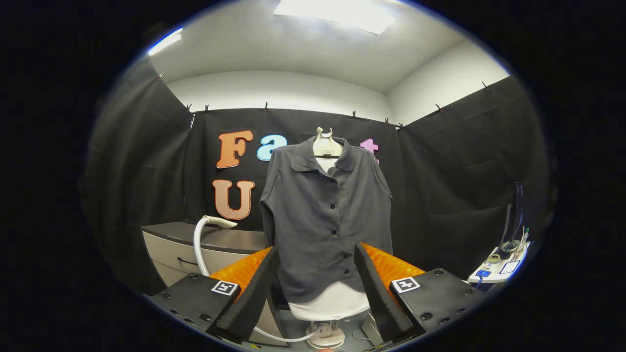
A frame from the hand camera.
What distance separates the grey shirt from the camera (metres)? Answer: 0.512 m
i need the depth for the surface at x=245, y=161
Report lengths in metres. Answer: 1.080 m
